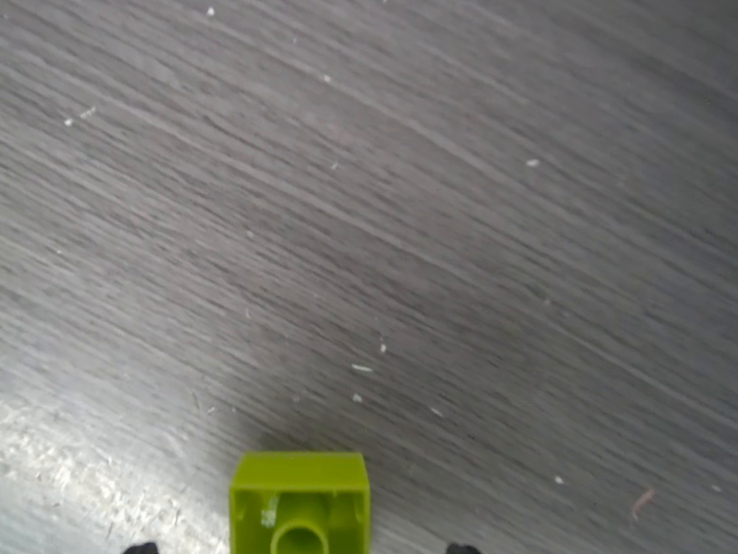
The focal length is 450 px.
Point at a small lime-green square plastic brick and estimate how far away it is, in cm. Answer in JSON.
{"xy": [299, 495], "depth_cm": 10.4}
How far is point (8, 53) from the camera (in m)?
0.117
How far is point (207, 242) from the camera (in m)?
0.119
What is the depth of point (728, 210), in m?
0.114
